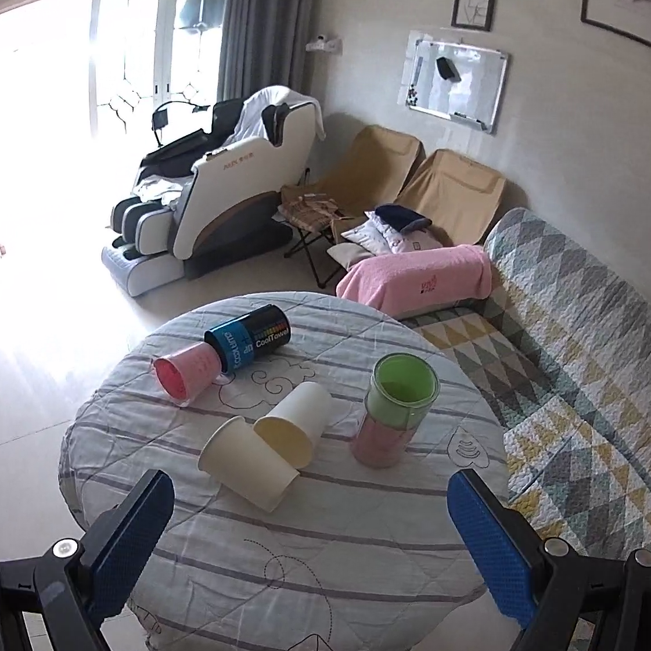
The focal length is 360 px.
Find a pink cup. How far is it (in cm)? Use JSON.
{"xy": [188, 371], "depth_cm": 41.1}
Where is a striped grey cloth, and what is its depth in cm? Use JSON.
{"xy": [327, 586], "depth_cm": 30.3}
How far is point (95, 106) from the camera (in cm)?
167.8
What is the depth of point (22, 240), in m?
2.119
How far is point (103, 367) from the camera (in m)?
1.395
